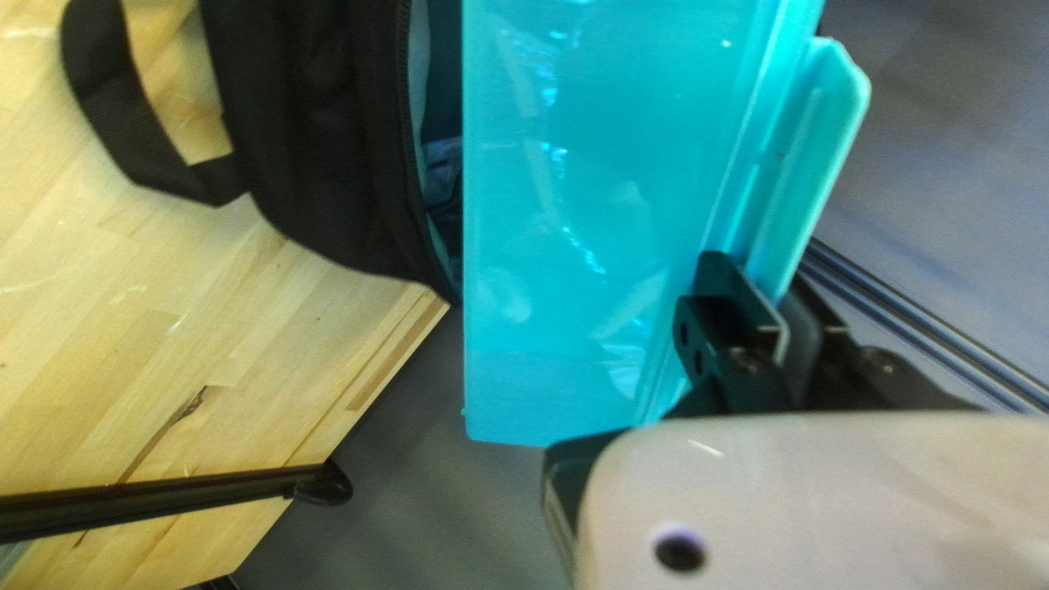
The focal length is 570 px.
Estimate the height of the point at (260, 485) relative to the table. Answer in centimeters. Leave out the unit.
1.5
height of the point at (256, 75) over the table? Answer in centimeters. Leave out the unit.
2.6
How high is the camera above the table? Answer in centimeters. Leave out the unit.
27.3
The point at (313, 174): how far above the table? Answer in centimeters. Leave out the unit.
4.5
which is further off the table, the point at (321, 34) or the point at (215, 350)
point at (321, 34)
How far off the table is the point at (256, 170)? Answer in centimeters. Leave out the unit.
2.9
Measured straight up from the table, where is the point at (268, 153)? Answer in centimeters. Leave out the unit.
3.2
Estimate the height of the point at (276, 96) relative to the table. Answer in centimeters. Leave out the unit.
3.1
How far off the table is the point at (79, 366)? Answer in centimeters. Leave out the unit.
0.0
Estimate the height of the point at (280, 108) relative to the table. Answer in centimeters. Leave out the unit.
3.2
